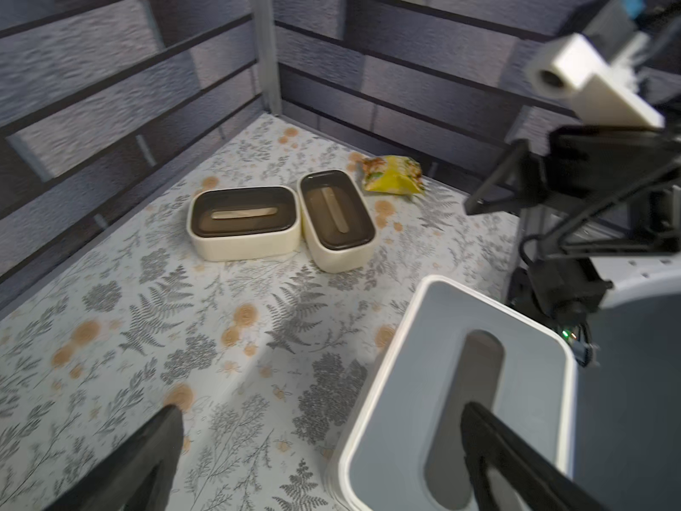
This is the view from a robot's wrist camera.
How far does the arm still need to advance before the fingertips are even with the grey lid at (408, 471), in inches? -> Around 1.6 inches to go.
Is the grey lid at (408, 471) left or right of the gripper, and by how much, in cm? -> Roughly 5.6 centimetres right.
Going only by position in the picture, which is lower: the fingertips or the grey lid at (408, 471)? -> In the picture, the grey lid at (408, 471) appears lower than the fingertips.
